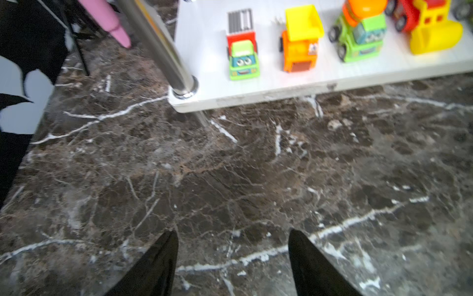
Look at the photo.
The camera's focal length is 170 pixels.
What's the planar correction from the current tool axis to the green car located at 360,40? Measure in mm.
It's 109 millimetres to the right and 97 millimetres up.
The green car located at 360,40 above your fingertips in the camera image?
Yes.
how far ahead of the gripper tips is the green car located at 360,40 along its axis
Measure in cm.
The green car located at 360,40: 10.0 centimetres.
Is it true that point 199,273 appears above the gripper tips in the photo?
No.
